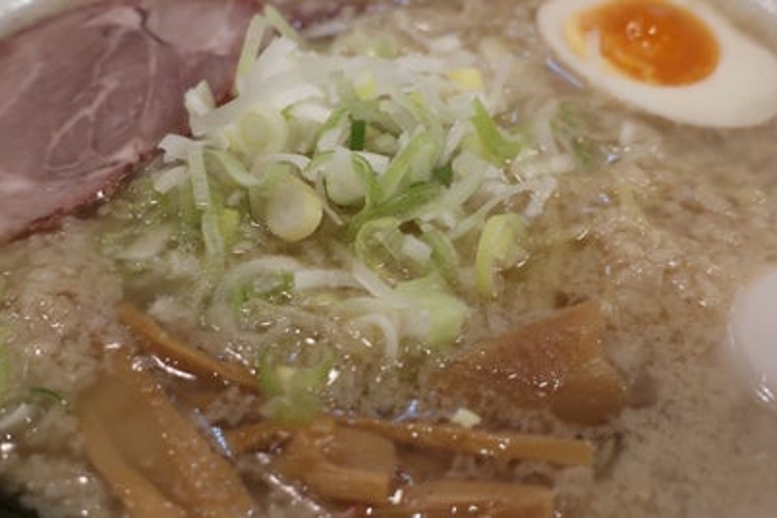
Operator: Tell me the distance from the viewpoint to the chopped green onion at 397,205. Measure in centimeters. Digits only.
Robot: 27.9
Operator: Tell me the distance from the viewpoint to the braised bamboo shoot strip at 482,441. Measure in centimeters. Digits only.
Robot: 24.9
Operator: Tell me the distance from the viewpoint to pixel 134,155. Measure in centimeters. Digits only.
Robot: 30.3
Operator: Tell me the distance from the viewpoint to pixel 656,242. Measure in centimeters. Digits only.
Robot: 28.3
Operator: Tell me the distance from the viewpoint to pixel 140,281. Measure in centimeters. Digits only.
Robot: 28.0
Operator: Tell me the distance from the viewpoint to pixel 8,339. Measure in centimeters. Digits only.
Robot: 26.6
